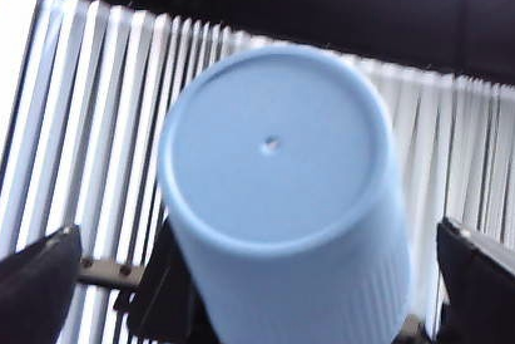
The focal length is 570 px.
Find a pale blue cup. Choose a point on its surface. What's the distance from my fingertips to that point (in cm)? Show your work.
Where the fingertips would meet: pixel (259, 238), depth ≈ 13.3 cm
Pale blue cup: pixel (280, 178), depth ≈ 13.2 cm
Forward = object depth - fingertip depth = 13.2 - 13.3 = -0.1 cm
Right of the fingertips ≈ 0.5 cm
Down from the fingertips ≈ -1.4 cm
Total distance = sqrt(forward^2 + right^2 + down^2) = sqrt((-0.1)^2 + 0.5^2 + (-1.4)^2) = 1.5 cm
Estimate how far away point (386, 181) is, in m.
0.13
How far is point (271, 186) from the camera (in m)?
0.13
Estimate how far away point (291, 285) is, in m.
0.13
